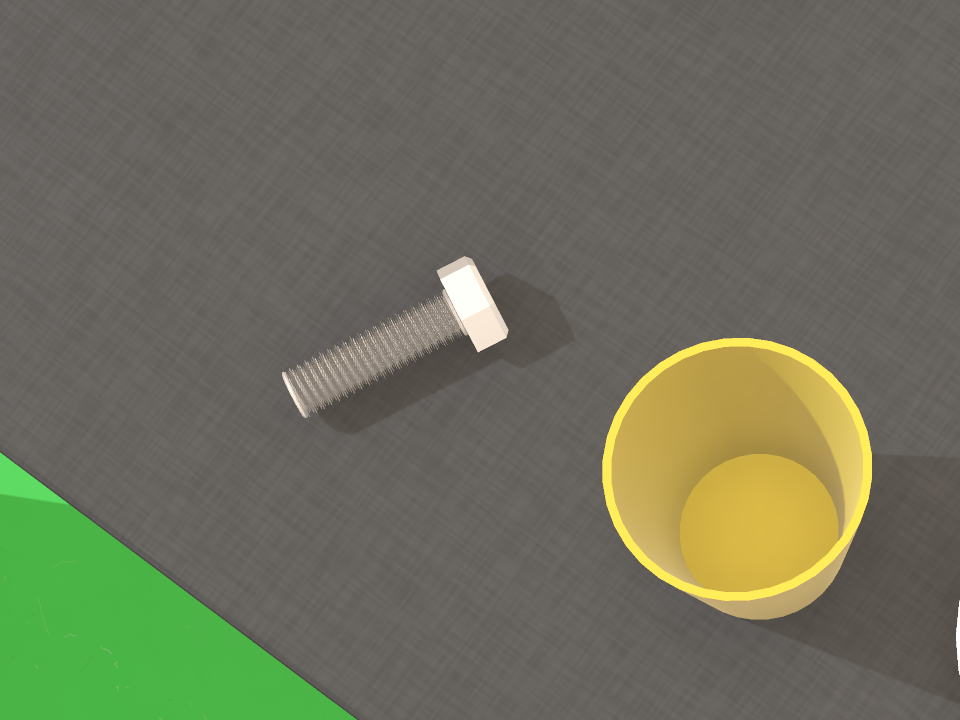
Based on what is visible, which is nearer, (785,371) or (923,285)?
(785,371)

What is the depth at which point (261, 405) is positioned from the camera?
1.384 m

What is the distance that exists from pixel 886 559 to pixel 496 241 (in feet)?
0.630

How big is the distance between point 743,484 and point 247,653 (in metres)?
0.716

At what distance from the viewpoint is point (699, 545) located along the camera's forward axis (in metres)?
1.340

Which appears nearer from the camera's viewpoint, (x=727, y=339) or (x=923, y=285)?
(x=727, y=339)

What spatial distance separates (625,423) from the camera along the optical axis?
1.256 m

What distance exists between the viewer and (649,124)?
139.0cm

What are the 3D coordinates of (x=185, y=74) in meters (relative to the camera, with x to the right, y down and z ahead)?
(-0.115, -0.111, 1.423)

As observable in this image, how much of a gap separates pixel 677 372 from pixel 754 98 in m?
0.166

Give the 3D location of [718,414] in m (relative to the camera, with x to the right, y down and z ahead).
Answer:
(0.085, 0.019, 1.307)

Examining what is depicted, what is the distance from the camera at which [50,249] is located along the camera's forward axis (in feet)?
4.635

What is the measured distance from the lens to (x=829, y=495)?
1338mm

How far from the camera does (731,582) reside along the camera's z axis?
1335 mm

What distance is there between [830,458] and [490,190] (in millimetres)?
179

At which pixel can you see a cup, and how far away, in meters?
(739, 475), 1.345 meters

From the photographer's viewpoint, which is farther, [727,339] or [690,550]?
[690,550]

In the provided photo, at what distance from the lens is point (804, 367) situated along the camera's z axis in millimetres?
1251
